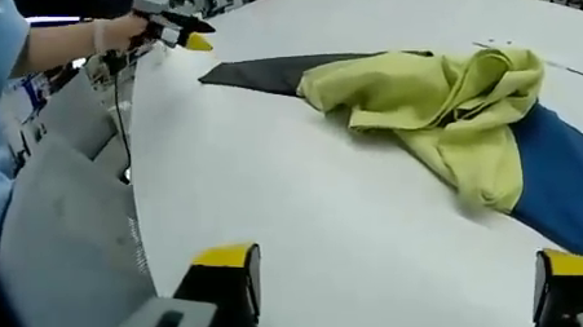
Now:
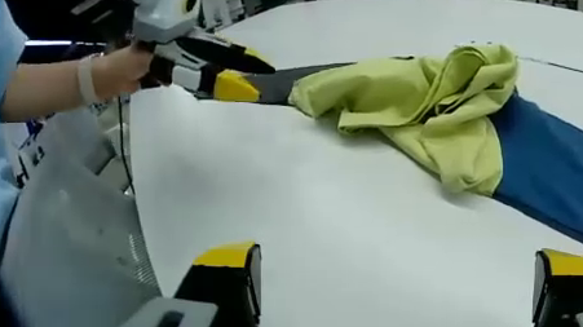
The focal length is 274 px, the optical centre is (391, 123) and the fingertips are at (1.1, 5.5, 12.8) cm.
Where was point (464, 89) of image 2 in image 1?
[487, 94]
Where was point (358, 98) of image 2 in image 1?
[372, 96]
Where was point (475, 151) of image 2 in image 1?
[494, 164]
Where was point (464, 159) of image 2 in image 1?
[483, 172]
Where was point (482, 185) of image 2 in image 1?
[502, 202]
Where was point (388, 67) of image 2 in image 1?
[406, 64]
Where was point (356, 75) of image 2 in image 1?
[371, 70]
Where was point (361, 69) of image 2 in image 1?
[377, 64]
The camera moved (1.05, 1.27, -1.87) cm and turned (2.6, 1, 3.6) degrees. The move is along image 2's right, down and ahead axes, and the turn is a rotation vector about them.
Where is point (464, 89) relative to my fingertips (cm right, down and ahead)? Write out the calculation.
Same point in image 1: (487, 94)
Lens distortion: small
Corrected for the turn = (487, 94) rotated by (-2.6, -1, -3.6) degrees = (480, 101)
Disparity in x = 480 − 464 = 16 px
Pixels from centre = 480 − 391 = 89 px
Depth = (focal length × move right − pixels from centre × move ahead) / disparity = (274 × 1.05 − 89 × (-1.87)) / 16 = (287.7 − (-166.43)) / 16 = 454.13 / 16 = 28.4 cm
Right of the camera ≈ 7.8 cm
Down from the camera ≈ -3.7 cm
From the fingertips = (right, down, depth) − fingertips = (7.8, -3.7, 28.4) − (1.1, 5.5, 12.8) = (6.7, -9.2, 15.6) cm
Between the fingers? no
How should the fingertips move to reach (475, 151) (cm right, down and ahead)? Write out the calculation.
Same point in image 1: (494, 164)
Lens distortion: small
Corrected for the turn = (494, 164) rotated by (-2.6, -1, -3.6) degrees = (492, 170)
Disparity in y = 170 − 151 = 19 px
Pixels from centre = 170 − 123 = 47 px
Depth = (focal length × move down − pixels from centre × move ahead) / disparity = (274 × 1.27 − 47 × (-1.87)) / 19 = (347.98 − (-87.89)) / 19 = 435.87 / 19 = 22.9 cm
Right of the camera ≈ 7.2 cm
Down from the camera ≈ 2.5 cm
From the fingertips = (right, down, depth) − fingertips = (7.2, 2.5, 22.9) − (1.1, 5.5, 12.8) = (6.1, -3.0, 10.1) cm
Between the fingers? no
